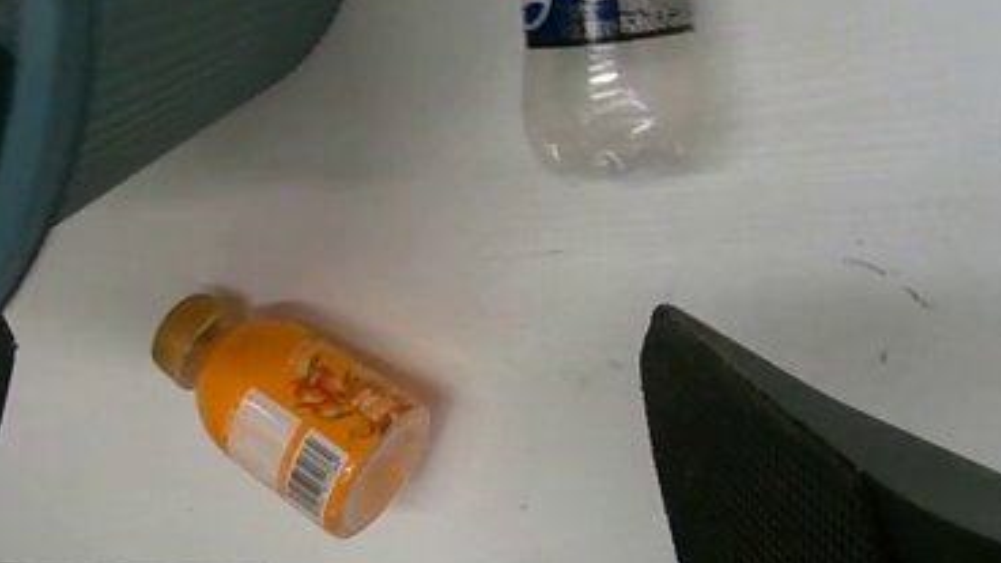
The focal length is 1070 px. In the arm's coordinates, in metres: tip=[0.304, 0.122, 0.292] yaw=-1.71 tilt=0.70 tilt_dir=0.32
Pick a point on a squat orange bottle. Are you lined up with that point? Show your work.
Squat orange bottle: at (303, 417)
Spot straight below the gripper: (588, 84)
Error right in the picture ≈ -0.101 m
Error up in the picture ≈ -0.136 m
Picture right, in the arm's axes = (cos(yaw), sin(yaw)) = (cos(-1.71), sin(-1.71)) = (-0.139, -0.990)
Picture up, in the arm's axes = (-sin(yaw), cos(yaw)) = (0.990, -0.139)
Move = error right · picture right + error up · picture up = -0.101 · (-0.139, -0.990) + (-0.136) · (0.990, -0.139) = (-0.121, 0.119) m
Goal = tip + move = (0.304, 0.122) + (-0.121, 0.119) = (0.183, 0.241) m
Distance to move = √((-0.121)² + 0.119²) = 0.170 m
Lined up (within 0.02 m)? 0.170 ≥ 0.02, so no
